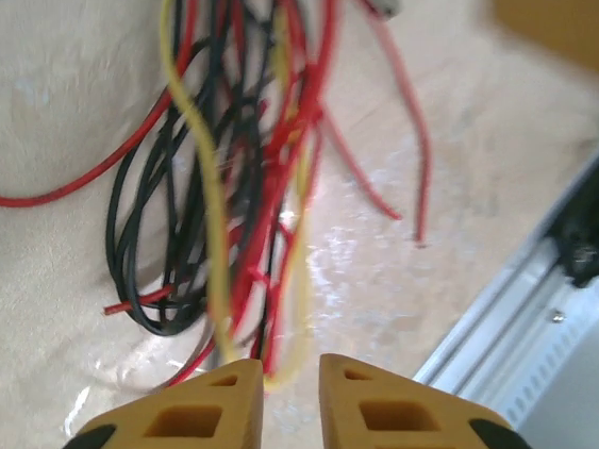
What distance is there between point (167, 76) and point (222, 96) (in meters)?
0.02

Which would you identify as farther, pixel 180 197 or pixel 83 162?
pixel 180 197

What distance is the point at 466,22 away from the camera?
23.3 centimetres

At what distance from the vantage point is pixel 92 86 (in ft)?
0.48

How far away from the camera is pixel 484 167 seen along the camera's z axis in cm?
26.1

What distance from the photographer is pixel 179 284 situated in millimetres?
171

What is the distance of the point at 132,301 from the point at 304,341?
9.3 centimetres

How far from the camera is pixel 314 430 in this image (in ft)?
0.75

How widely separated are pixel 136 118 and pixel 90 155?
22 mm

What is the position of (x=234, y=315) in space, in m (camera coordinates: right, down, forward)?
(-0.028, 0.039, 0.180)

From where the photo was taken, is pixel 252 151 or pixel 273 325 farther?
pixel 273 325

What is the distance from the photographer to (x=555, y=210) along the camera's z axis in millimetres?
309

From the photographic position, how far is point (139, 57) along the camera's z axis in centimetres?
15.2

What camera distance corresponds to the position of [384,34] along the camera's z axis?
20.6cm

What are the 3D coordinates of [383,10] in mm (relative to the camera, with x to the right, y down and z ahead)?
(41, -105, 204)

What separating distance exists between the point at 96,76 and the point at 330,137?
10.4 cm

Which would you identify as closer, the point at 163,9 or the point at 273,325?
the point at 163,9
